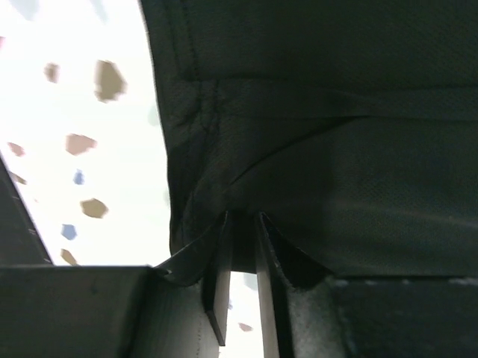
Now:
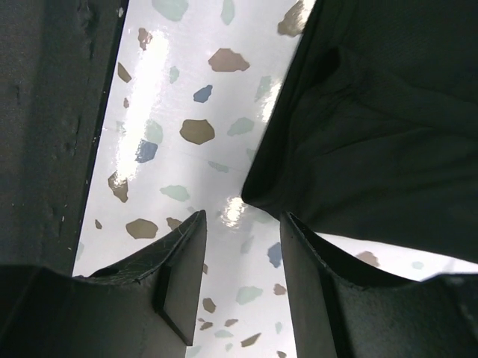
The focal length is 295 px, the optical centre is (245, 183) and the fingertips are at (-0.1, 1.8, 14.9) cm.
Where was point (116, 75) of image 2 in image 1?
[16, 182]
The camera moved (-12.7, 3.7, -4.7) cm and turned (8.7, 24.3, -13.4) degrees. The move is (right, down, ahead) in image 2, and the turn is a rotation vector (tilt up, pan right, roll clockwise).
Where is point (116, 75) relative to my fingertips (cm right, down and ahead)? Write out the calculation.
In image 1: (16, 182)
Lens distortion: small
Corrected for the turn = (16, 182) rotated by (-8.7, -24.3, 13.4) degrees = (-301, 131)
Parallax in x = -301 - 116 = -417 px
Pixels from centre = -301 - 245 = -546 px
Depth = (focal length * move right - pixels from centre * move ahead) / parallax = (295 * (-12.7) - (-546) * (-4.7)) / (-417) = (-3746.5 - 2566.2) / (-417) = -6312.7 / (-417) = 15.1 cm
Right of the camera = (x - centre x) * depth / focal length = (116 - 245) * 15.1 / 295 = -6.6 cm
Down from the camera = (y - centre y) * depth / focal length = (75 - 183) * 15.1 / 295 = -5.5 cm
From the fingertips = (right, down, depth) - fingertips = (-6.6, -5.5, 15.1) - (-0.1, 1.8, 14.9) = (-6.5, -7.3, 0.2) cm
Between the fingers? no
